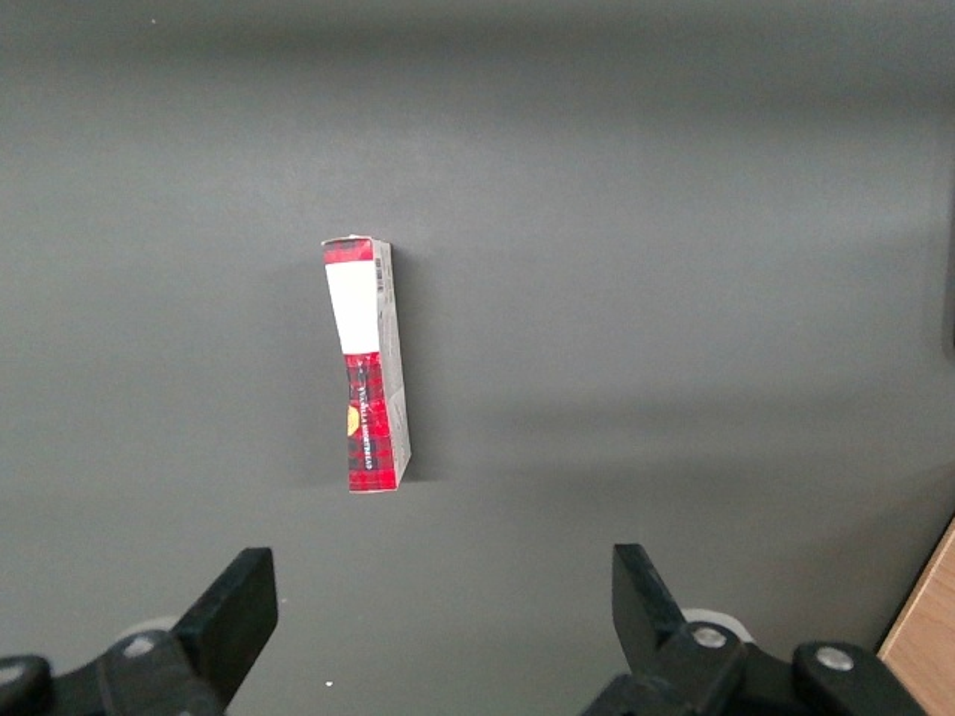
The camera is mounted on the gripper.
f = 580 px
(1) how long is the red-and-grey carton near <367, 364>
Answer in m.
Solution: 0.22
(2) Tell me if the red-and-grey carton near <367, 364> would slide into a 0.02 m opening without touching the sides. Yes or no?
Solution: No
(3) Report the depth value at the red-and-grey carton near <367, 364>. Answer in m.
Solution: 0.49
